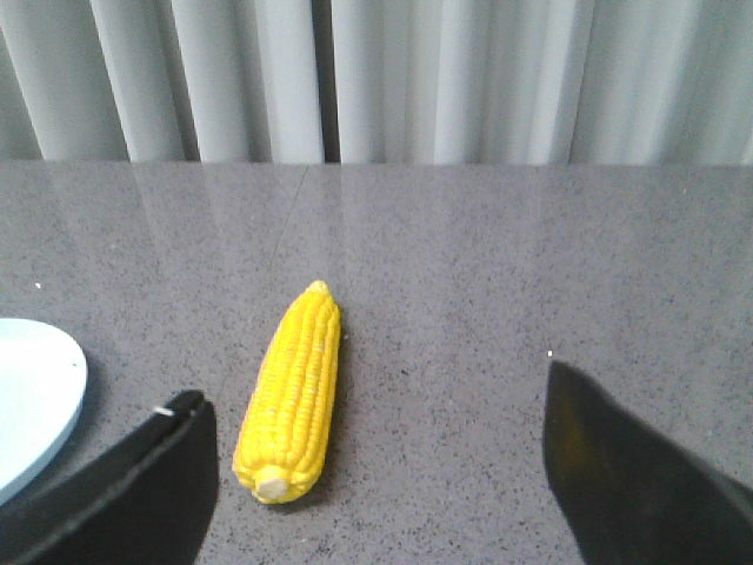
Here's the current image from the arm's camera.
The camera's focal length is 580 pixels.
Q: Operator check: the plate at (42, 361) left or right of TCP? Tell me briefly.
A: Left, I think.
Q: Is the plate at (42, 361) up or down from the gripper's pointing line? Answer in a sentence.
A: You'd move down.
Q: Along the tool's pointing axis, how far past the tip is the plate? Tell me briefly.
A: Roughly 10 inches.
